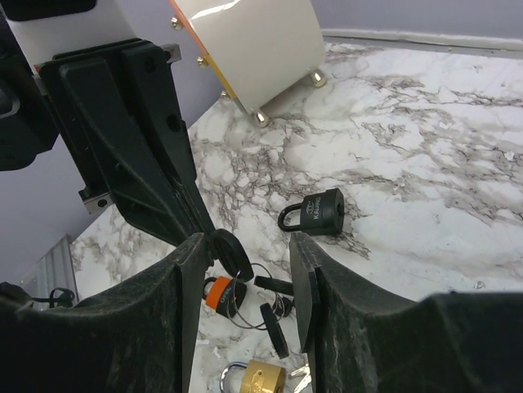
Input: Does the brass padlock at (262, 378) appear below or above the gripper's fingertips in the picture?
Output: Below
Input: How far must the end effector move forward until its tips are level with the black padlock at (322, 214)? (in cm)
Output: Approximately 14.7 cm
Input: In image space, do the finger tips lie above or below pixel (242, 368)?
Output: Above
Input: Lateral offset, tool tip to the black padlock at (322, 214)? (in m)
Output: Right by 0.080 m
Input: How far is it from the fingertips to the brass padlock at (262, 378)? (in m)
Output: Approximately 0.234 m
